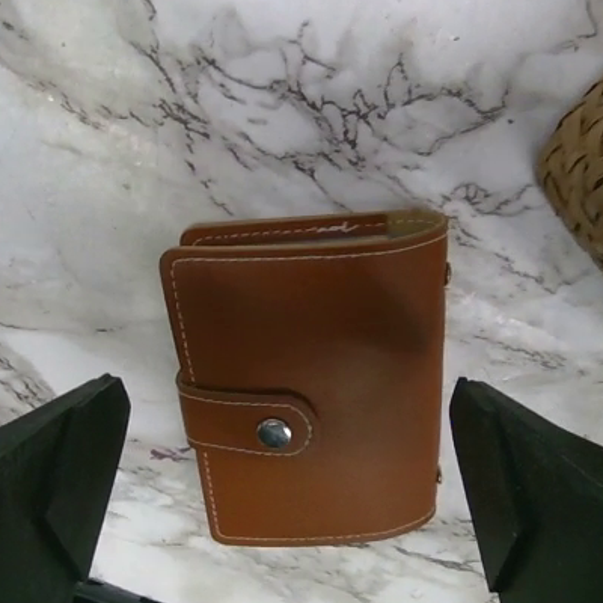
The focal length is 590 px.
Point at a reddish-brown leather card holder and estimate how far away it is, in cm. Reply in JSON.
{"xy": [306, 318], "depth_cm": 15.1}
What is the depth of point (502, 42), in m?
0.14
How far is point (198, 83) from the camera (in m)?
0.15
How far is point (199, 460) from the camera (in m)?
0.17
